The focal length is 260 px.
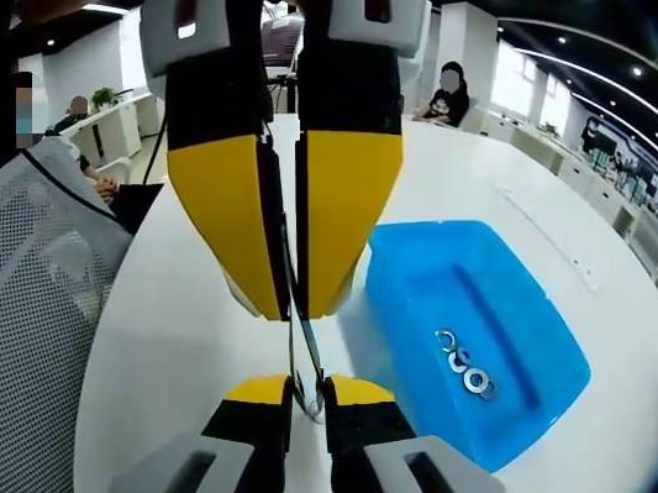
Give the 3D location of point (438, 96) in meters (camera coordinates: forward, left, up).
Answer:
(1.922, -1.003, 1.346)

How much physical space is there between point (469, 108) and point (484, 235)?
7.632 ft

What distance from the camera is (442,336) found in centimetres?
17.3

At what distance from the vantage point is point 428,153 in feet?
1.689

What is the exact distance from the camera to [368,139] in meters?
0.051

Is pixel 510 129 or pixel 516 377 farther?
pixel 510 129

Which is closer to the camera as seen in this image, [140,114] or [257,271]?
[257,271]

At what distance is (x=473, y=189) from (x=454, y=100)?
200.5 centimetres

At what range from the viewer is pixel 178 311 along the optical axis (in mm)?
171

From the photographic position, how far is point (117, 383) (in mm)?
115

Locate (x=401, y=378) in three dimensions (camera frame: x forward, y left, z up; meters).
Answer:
(0.147, -0.048, -0.084)

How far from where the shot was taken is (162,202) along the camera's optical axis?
0.949 feet

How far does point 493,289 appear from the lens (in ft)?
0.634

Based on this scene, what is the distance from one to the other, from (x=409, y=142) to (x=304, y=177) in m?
0.590

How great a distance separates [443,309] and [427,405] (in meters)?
0.096

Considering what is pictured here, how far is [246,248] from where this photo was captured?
0.058m

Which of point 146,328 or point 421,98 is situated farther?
point 421,98
